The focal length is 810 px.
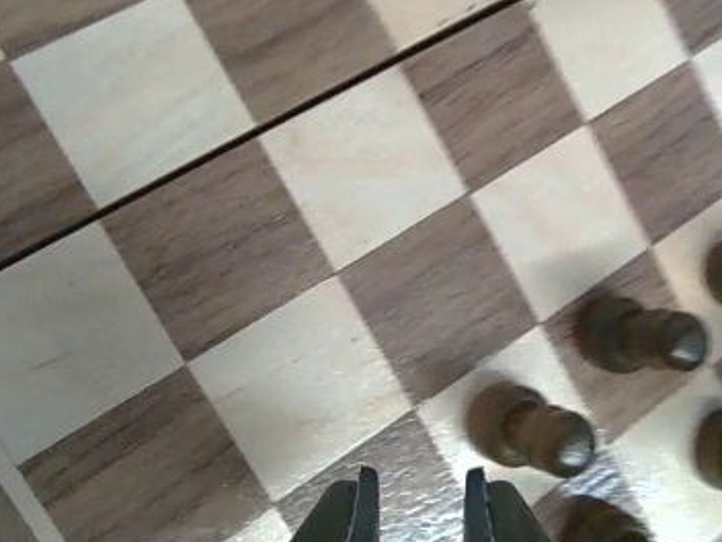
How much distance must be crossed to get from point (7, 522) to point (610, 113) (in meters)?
0.13

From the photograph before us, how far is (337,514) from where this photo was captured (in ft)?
0.27

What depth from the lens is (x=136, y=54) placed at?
0.460 feet

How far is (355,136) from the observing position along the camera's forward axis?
15.0 cm

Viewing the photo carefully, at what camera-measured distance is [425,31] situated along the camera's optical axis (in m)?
0.15

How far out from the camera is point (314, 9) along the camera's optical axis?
14.8cm

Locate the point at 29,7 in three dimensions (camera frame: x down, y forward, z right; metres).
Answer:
(-0.044, 0.136, -0.055)

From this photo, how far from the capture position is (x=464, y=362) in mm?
155

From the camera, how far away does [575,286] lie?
0.16 meters

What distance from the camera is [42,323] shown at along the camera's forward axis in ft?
0.45

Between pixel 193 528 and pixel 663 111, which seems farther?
pixel 663 111

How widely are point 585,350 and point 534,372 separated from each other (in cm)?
1.1

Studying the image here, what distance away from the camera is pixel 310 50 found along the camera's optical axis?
0.485 feet

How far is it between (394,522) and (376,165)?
0.07 meters

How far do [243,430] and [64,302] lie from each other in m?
0.04

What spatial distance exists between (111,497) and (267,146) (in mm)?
65

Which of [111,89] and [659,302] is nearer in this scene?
[111,89]

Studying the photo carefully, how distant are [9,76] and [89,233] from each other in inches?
1.12

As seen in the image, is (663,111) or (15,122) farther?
(663,111)

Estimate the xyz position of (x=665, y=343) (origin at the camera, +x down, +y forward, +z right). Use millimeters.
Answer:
(13, 139, 54)

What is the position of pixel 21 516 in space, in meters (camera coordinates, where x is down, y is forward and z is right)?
(0.039, 0.135, -0.054)
